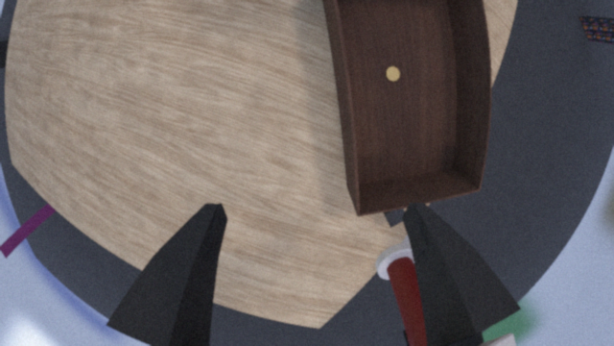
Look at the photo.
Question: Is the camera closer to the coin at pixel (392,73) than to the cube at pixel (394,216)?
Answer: yes

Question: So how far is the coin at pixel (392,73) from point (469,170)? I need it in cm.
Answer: About 18.0 centimeters.

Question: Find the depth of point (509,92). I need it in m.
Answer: The camera is 0.829 meters from point (509,92).

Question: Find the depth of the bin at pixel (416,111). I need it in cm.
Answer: About 27.4 centimeters from the camera.

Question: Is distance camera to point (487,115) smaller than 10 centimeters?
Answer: no

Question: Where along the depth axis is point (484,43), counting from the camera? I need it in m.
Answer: The depth is 0.171 meters.

